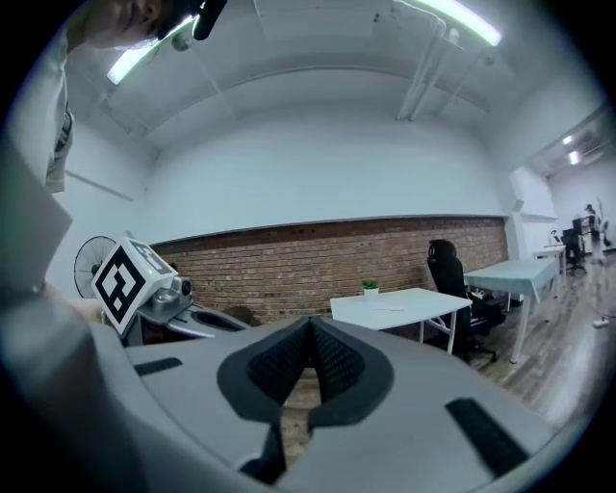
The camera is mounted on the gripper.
(1) What is the depth value of the table at 399,307?
Solution: 0.73 m
(2) How distant is the surface at 272,208 from the table at 399,307?
Solution: 1.26 m
(3) Guess how far the surface at 272,208 is from the lens.
Solution: 1.31 m
(4) distance camera the surface at 338,235
Solution: 1.38 m
